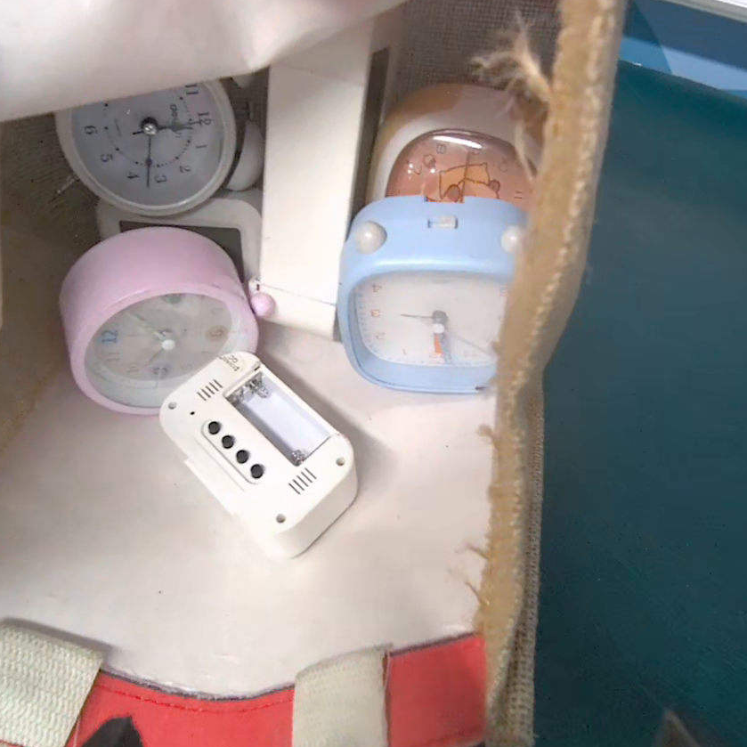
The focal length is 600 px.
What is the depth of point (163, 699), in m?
0.23
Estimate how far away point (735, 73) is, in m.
0.45
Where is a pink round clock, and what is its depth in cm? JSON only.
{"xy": [150, 296], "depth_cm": 25.4}
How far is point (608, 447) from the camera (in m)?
0.31
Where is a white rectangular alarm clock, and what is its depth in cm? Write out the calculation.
Location: (263, 451)
Endpoints: (194, 375), (332, 522)
Apparent span = sqrt((332 - 194)**2 + (522 - 375)**2) = 202 px
True span ~ 8.8 cm
Distance from the camera = focal length * true span / apparent span = 600 * 8.8 / 202 = 26.1 cm
